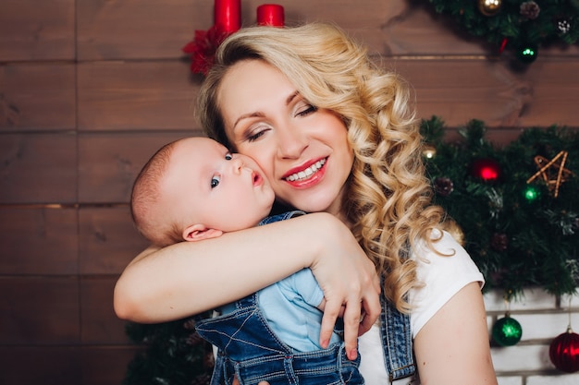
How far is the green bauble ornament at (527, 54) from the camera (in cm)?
219.1
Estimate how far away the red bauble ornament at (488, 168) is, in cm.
197.2
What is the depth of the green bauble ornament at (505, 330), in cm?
207.0
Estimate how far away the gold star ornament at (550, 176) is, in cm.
198.3
